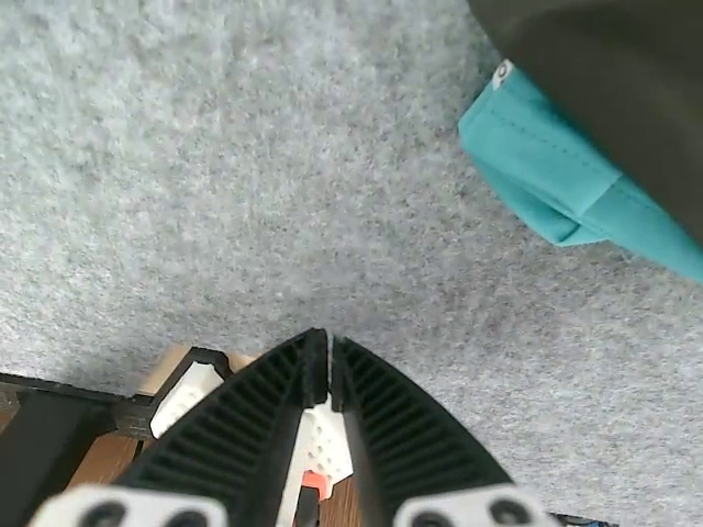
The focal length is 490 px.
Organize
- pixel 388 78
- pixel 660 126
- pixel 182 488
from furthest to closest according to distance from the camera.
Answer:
pixel 388 78, pixel 660 126, pixel 182 488

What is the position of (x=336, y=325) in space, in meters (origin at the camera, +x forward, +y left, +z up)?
(0.215, 0.011, -0.027)

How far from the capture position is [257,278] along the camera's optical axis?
8.02 inches

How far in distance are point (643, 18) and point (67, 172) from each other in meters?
0.185

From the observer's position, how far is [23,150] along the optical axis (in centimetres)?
18.0

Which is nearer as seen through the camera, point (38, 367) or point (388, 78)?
point (388, 78)

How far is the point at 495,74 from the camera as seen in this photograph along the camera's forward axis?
0.132 metres

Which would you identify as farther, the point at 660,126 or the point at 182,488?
the point at 660,126

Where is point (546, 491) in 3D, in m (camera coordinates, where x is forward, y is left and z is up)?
(0.277, -0.103, -0.127)

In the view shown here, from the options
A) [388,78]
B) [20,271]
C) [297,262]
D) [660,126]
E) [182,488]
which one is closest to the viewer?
[182,488]

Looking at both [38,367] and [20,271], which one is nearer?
[20,271]

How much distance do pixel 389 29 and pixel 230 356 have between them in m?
0.170

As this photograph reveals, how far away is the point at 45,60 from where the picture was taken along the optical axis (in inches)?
6.18

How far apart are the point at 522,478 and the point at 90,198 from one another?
0.826ft

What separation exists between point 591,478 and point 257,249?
21.3 cm

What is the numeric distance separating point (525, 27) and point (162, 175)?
0.435 feet

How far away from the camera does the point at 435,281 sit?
193 mm

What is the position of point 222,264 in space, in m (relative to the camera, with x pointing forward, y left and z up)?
(0.201, 0.057, 0.000)

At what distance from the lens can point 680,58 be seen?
96 millimetres

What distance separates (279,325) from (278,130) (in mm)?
92

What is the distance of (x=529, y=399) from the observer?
0.229 meters

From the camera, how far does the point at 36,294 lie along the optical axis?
0.229m

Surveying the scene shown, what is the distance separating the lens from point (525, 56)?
10.2 centimetres
